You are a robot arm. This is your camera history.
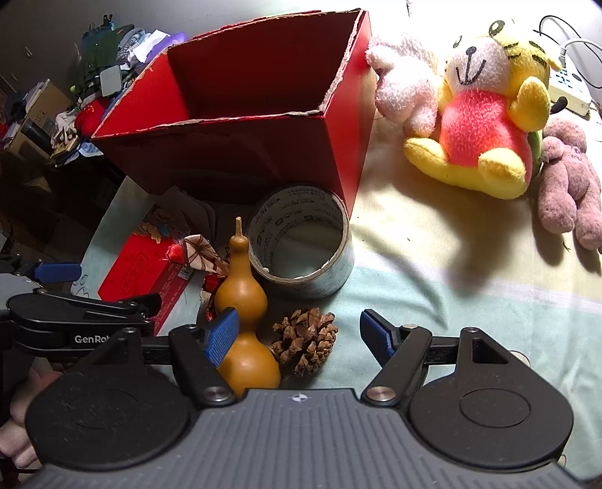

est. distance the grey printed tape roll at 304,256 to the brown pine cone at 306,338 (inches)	3.7
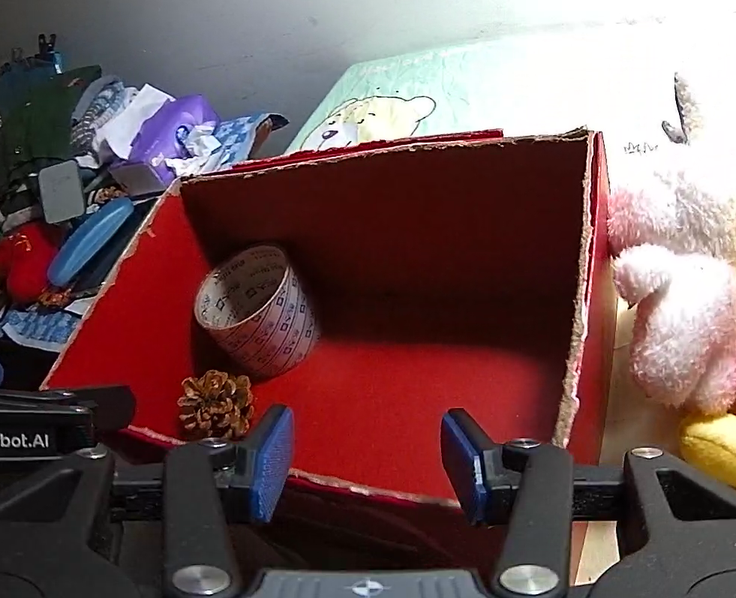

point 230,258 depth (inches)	16.9
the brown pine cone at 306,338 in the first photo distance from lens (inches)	7.1
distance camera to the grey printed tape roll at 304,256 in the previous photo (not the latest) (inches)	10.2
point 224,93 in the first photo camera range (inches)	15.2
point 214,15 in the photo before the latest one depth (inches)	23.7
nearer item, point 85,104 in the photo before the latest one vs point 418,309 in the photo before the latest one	point 418,309 in the photo before the latest one
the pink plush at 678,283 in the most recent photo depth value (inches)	8.5
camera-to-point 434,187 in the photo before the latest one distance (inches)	10.0
